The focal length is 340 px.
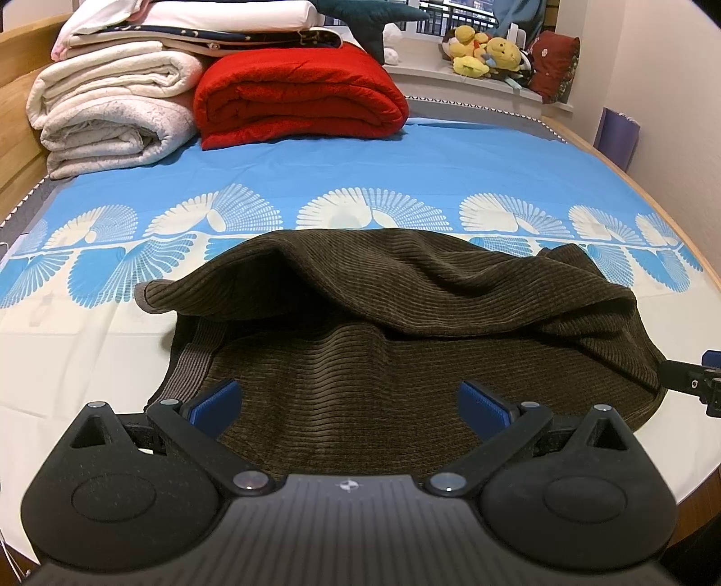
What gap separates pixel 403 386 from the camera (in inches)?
13.81

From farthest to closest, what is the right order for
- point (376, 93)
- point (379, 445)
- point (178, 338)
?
point (376, 93)
point (178, 338)
point (379, 445)

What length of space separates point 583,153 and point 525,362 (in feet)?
3.706

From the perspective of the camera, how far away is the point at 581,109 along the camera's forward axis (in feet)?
3.735

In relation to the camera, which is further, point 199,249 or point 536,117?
point 536,117

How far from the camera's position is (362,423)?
0.317 m

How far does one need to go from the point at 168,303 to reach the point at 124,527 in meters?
0.310

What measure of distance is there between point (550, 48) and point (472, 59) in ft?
1.432

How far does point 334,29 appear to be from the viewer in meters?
0.799

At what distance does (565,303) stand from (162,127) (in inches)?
36.48

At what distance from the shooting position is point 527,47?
3.938 feet

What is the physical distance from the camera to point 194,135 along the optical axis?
809mm

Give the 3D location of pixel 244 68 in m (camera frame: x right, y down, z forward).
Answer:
(-0.261, -0.568, 0.643)

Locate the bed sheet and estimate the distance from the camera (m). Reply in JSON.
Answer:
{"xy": [451, 167], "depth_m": 0.771}

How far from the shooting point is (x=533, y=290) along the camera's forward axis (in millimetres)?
401

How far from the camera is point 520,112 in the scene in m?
1.238

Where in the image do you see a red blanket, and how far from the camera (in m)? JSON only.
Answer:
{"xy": [302, 99], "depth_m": 0.731}

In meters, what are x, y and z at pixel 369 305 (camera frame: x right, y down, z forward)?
(0.020, 0.003, 0.387)

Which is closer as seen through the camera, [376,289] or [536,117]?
[376,289]
